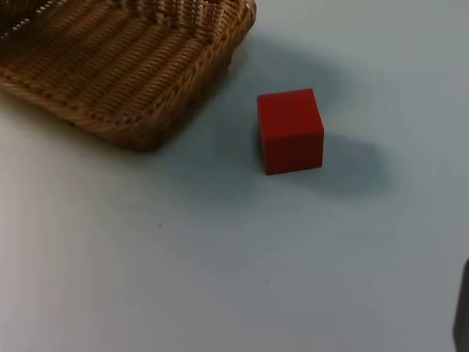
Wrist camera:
[INFO] 3D dist the cube near (290, 131) to the basket near (107, 33): 274 millimetres.
[INFO] the cube width estimate: 51 millimetres.
